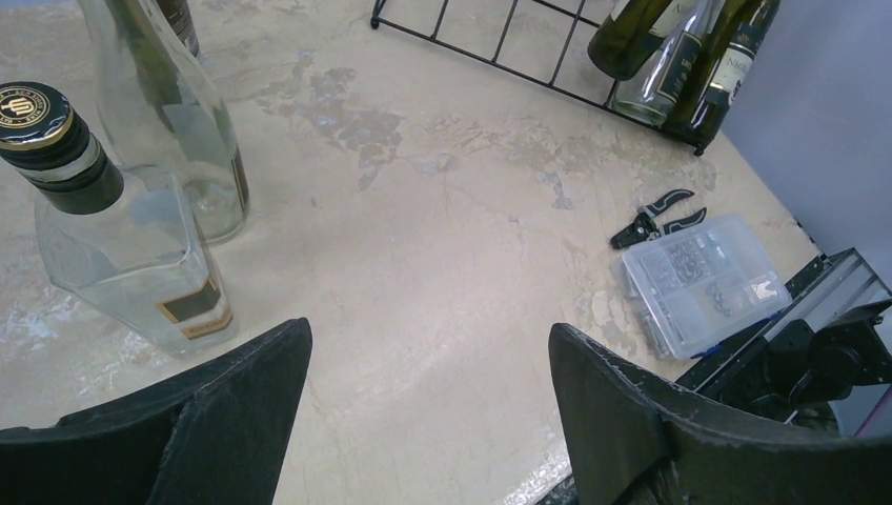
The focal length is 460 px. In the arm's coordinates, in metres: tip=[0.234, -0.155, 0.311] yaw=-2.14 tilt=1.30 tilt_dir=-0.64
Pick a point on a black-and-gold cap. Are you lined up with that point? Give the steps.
Black-and-gold cap: at (44, 132)
Going straight down, the gripper lands at: (355, 422)
Offset right in the image ≈ -0.138 m
Offset up in the image ≈ 0.066 m
Image right, in the arm's axes = (cos(yaw), sin(yaw)) = (cos(-2.14), sin(-2.14)) = (-0.539, -0.842)
Image up, in the arm's axes = (-sin(yaw), cos(yaw)) = (0.842, -0.539)
Move = offset right · image right + offset up · image up = -0.138 · (-0.539, -0.842) + 0.066 · (0.842, -0.539) = (0.130, 0.081) m
New position = tip + move = (0.234, -0.155) + (0.130, 0.081) = (0.364, -0.074) m
Length of the move = √(0.130² + 0.081²) = 0.153 m
Lined up (within 0.02 m)? 0.153 ≥ 0.02, so no
